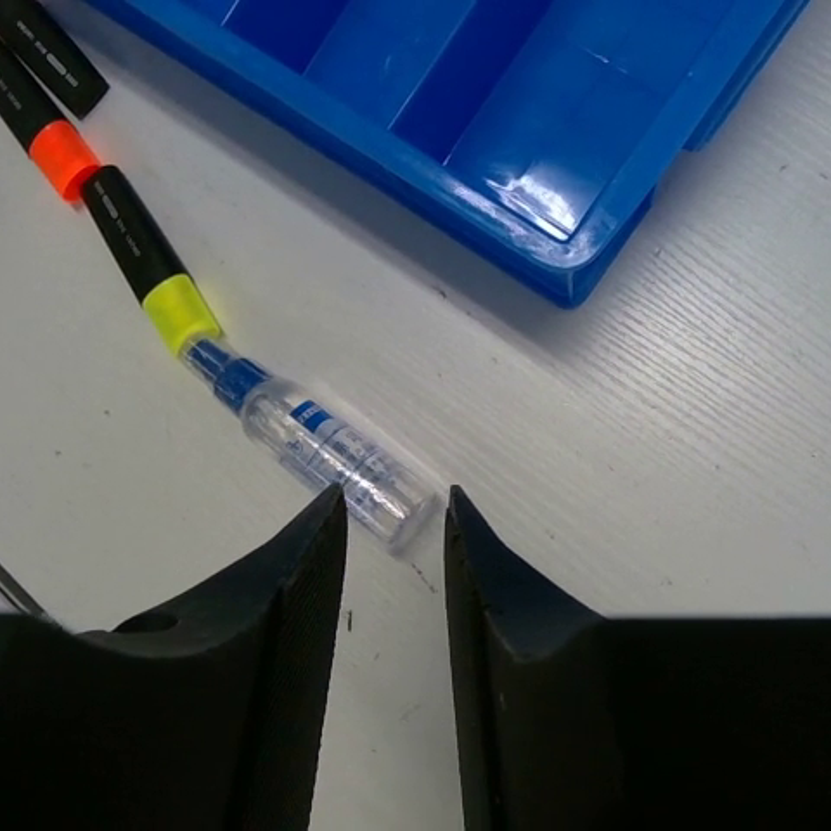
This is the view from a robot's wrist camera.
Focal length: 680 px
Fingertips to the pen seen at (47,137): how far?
30.2 cm in a straight line.
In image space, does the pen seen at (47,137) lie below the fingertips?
No.
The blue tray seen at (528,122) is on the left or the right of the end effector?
Going by the photo, right.
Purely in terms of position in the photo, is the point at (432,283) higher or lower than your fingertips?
In the photo, the point at (432,283) appears higher than the fingertips.
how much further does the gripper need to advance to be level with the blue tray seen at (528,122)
20.0 cm more.
